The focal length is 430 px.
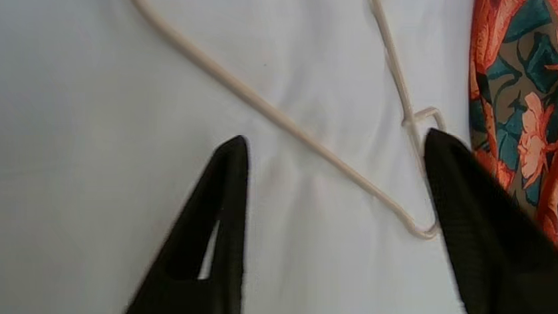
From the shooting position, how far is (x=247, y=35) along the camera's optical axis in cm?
14.9

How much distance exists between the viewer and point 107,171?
0.118 meters

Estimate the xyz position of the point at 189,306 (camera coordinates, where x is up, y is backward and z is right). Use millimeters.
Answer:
(-28, -80, -17)

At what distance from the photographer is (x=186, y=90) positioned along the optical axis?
13.3 cm

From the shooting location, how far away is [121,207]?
4.74 inches

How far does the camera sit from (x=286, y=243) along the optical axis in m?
0.165

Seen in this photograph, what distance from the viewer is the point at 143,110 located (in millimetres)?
124

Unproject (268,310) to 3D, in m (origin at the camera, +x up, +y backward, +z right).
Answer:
(-0.057, -0.159, -0.004)

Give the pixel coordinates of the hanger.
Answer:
(271,111)

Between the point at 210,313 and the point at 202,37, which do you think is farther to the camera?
the point at 202,37

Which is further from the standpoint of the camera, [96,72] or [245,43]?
[245,43]

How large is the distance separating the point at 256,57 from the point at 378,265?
0.118 m

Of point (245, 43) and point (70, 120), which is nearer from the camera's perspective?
point (70, 120)

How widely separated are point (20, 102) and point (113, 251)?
4.4cm

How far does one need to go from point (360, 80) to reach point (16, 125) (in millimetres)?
134

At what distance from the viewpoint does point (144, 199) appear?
4.91 inches

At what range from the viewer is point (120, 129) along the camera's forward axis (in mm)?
120

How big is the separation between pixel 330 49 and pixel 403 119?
0.060 meters
